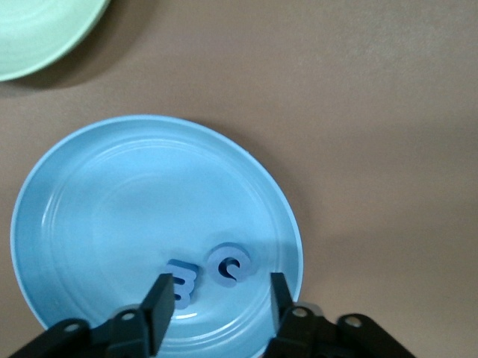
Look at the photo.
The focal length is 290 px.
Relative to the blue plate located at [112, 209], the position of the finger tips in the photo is lower.
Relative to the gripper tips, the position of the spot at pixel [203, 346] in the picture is lower.
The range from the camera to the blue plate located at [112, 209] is 20.7 cm.
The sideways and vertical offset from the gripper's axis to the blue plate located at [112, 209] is 8.1 cm left and 3.4 cm up.
